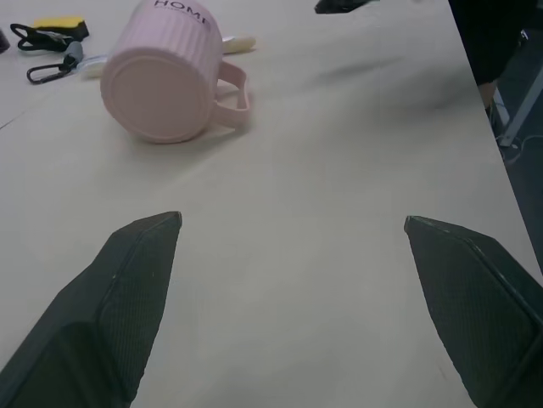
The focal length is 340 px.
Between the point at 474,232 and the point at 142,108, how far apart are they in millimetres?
222

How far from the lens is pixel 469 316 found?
71 millimetres

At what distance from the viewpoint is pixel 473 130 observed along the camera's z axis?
0.810 feet

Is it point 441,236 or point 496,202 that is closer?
point 441,236

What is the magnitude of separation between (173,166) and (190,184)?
26mm

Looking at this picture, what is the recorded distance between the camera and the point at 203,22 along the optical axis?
244 mm

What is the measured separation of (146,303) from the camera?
0.240 ft

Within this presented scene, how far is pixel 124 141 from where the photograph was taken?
0.258 metres

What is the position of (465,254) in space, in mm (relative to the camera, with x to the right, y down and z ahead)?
(42, 11, 72)

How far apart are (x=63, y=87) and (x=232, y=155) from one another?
0.223 metres

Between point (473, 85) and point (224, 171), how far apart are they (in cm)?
23.9

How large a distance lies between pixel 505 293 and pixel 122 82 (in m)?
0.238

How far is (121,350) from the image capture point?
6.3 centimetres

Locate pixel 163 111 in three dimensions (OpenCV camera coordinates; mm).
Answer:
(-76, -66, 238)

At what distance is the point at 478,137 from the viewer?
241 millimetres

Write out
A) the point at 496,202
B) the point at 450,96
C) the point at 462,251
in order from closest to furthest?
1. the point at 462,251
2. the point at 496,202
3. the point at 450,96

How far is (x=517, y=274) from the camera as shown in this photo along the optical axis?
64 millimetres

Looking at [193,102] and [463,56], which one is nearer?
[193,102]

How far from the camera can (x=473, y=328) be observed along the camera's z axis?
0.070 meters

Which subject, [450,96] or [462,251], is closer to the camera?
[462,251]

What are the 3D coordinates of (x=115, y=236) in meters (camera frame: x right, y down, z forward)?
(-0.035, 0.007, 0.075)

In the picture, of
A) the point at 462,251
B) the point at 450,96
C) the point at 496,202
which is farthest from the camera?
the point at 450,96

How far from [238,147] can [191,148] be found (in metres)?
0.035
